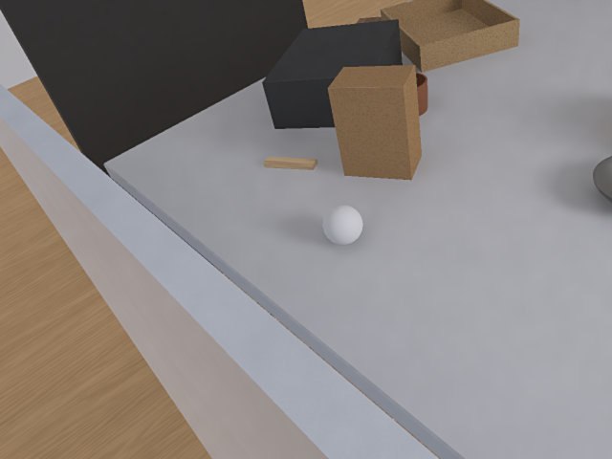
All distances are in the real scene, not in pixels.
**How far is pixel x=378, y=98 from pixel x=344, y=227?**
15 centimetres

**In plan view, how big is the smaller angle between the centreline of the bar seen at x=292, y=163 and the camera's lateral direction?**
22 degrees

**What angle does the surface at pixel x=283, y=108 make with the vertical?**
0 degrees

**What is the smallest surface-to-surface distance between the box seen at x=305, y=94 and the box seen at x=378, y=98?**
7 centimetres

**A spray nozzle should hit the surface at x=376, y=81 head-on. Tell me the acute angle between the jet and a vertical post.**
0 degrees

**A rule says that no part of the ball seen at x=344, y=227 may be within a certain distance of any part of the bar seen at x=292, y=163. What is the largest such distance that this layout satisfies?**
13 centimetres

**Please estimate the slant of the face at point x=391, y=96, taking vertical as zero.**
0 degrees

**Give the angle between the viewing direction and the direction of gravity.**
51 degrees

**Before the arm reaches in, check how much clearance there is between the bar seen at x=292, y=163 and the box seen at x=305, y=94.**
9 centimetres

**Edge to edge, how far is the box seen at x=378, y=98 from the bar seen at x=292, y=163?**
5 centimetres

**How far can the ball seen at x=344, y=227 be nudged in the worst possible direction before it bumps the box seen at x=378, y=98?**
9 centimetres

